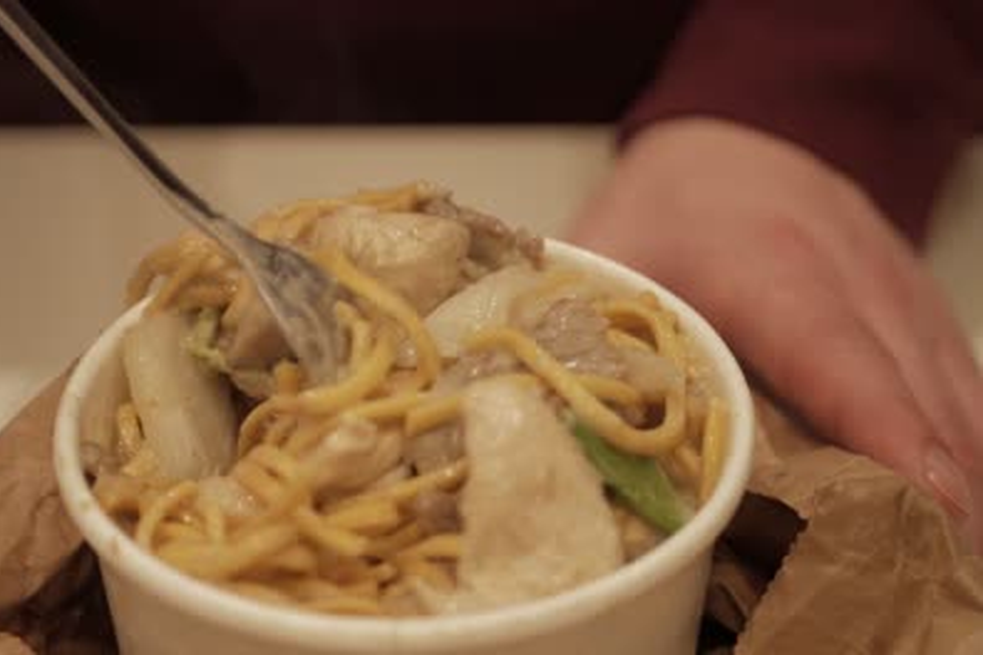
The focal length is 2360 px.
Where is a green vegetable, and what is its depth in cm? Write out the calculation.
Position in the image: (634, 482)
Edge pixels: (572, 423), (683, 524)
Size in the image = sqrt((683 - 572)**2 + (524 - 423)**2) = 150 px
Real size ~ 2.8 cm
Depth = focal length * real size / size in the image = 2360 * 2.8 / 150 = 44.1 cm
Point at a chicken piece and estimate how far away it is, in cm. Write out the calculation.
Position in the image: (527, 504)
Edge pixels: (510, 380), (539, 596)
Size in the image = sqrt((539 - 510)**2 + (596 - 380)**2) = 218 px
Real size ~ 3.9 cm
Depth = focal length * real size / size in the image = 2360 * 3.9 / 218 = 42.2 cm
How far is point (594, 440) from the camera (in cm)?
43.5
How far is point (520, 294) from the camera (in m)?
0.471
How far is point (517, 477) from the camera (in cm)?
42.2
